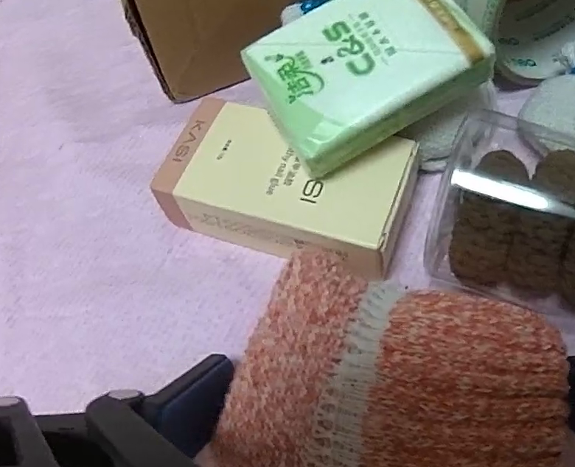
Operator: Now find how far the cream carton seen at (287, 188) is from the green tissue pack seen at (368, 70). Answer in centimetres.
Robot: 4.1 cm.
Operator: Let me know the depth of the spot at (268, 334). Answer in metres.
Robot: 0.131 m.
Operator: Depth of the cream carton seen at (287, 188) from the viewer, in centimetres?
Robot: 16.1 cm.
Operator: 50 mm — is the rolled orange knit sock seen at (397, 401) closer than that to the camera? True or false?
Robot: False.
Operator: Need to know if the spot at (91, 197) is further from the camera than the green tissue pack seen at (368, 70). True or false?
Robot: True.
